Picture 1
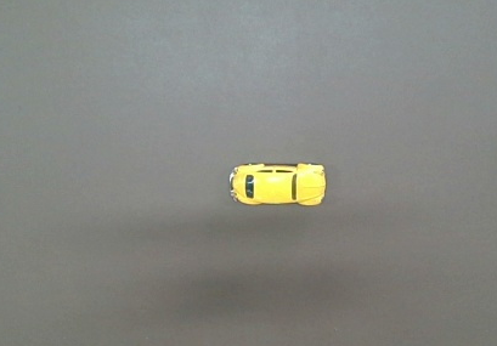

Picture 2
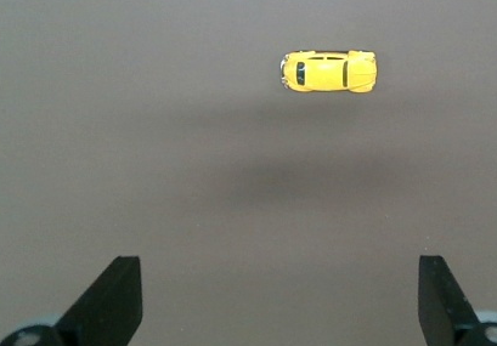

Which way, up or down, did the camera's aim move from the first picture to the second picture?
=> Down.
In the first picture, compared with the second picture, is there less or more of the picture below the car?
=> Less.
